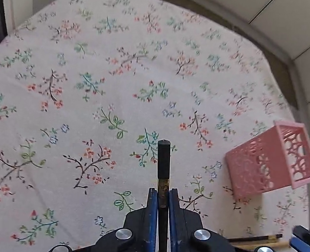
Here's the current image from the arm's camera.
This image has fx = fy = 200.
<question>What's the z-distance of the black chopstick at 164,161 from the camera? Answer in m. Roughly is fine.</question>
<answer>about 0.10 m</answer>
<question>How far from the camera would you say the floral cloth at 98,102 is? Answer in m. Roughly is fine.</question>
<answer>about 0.24 m</answer>
<question>Which is further into the scene, pixel 308,120 or pixel 216,140?</question>
<answer>pixel 308,120</answer>
<question>Which has the larger distance to the camera, pixel 272,4 or pixel 116,86?</question>
<answer>pixel 272,4</answer>
<question>From the camera's point of view, is pixel 284,102 or pixel 94,151 farther away?</question>
<answer>pixel 284,102</answer>
<question>What's the distance between pixel 272,4 and the floral cloth at 98,102? Answer in m. Roughly is fine.</question>
<answer>about 1.13 m</answer>
<question>Distance of pixel 135,93 from camera < 0.1 m? Reply YES or NO.</question>
<answer>NO</answer>
